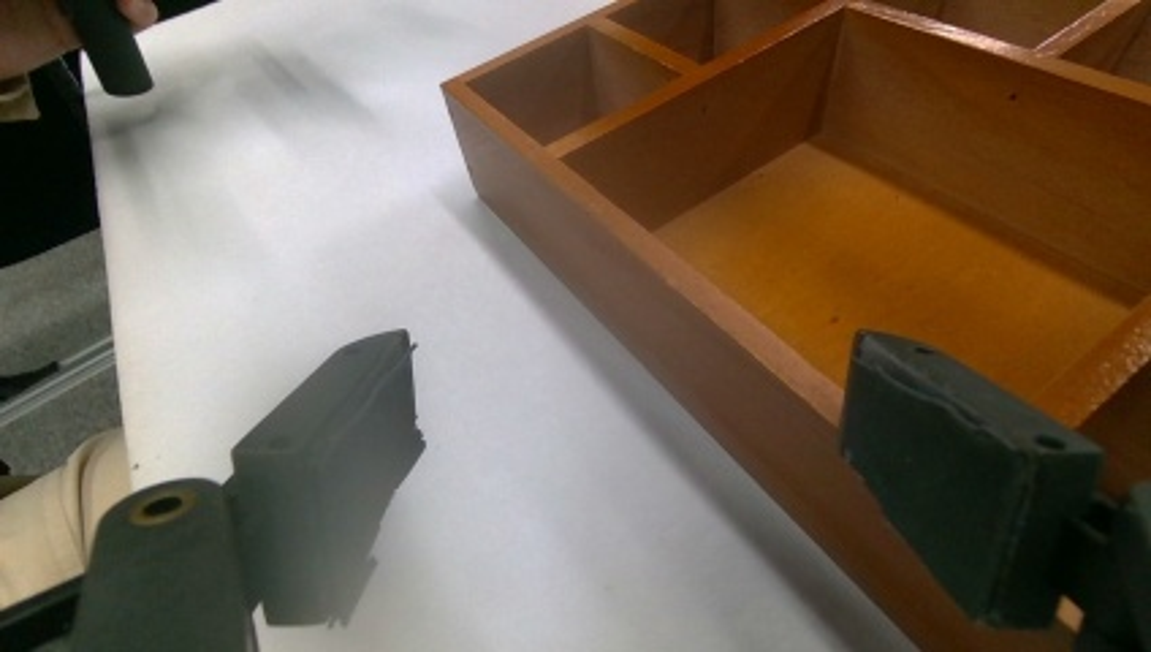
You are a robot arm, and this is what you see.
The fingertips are 6 cm off the work surface.
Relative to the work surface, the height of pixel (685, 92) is 5 cm.
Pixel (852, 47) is 4 cm above the work surface.
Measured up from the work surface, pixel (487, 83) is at 5 cm.
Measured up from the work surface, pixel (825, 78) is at 3 cm.
